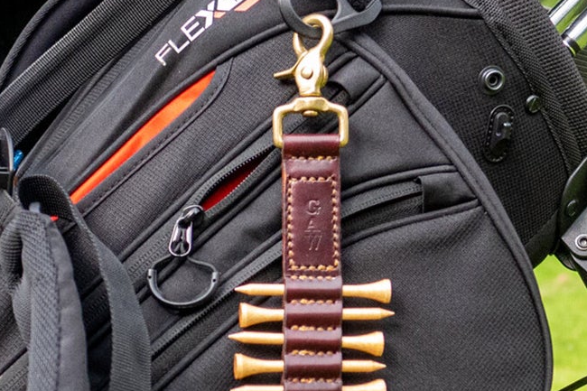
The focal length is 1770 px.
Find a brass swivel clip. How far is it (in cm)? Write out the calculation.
Location: (309, 82)
Edges: (282, 149), (320, 13)
Size in pixels = √((320 − 282)² + (149 − 13)²) = 141 px
Actual size ≈ 6.1 cm
Distance = focal length × actual size ÷ size in pixels = 1770 × 6.1 ÷ 141 = 76.6 cm
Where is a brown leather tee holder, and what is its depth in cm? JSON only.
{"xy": [312, 261], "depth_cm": 75.9}
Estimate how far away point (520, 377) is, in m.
0.780
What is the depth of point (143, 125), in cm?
82.8
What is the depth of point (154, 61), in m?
0.835
